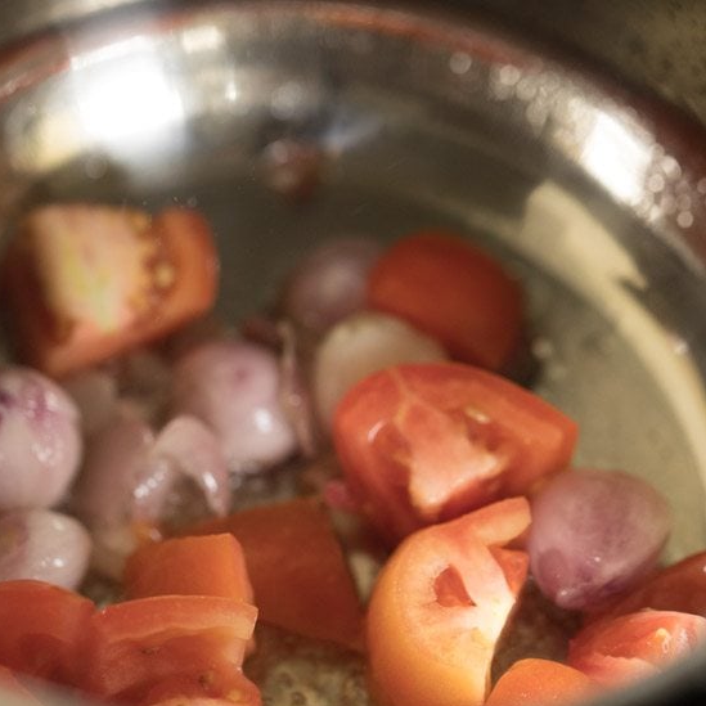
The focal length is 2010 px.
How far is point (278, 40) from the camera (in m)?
0.47
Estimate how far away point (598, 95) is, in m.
0.46
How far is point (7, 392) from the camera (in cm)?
38.6
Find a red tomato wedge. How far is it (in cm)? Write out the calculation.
Location: (444, 443)
Edge pixels: (338, 453), (575, 430)
Span in the image = sqrt((575 - 338)^2 + (453 - 430)^2) = 238 px
True span ≈ 4.5 cm
Distance = focal length * true span / span in the image = 2010 * 4.5 / 238 = 38.0 cm
